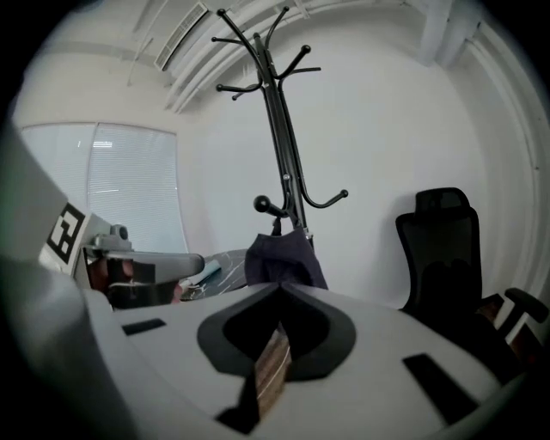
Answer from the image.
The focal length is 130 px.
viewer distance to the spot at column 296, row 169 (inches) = 10.3
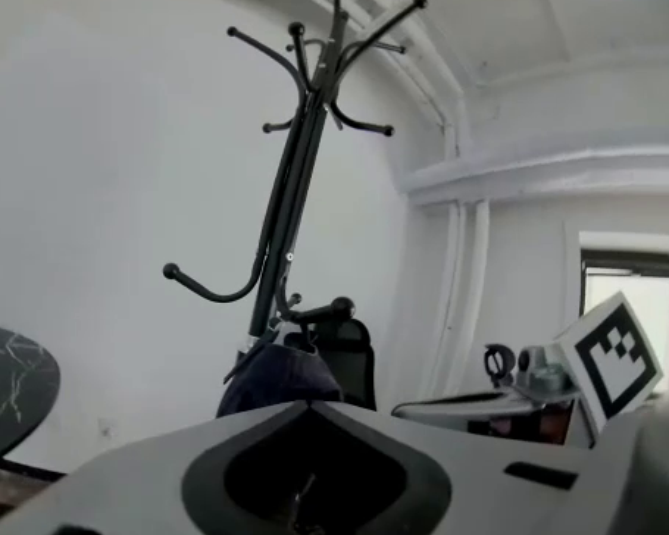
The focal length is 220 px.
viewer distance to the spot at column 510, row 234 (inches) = 53.9
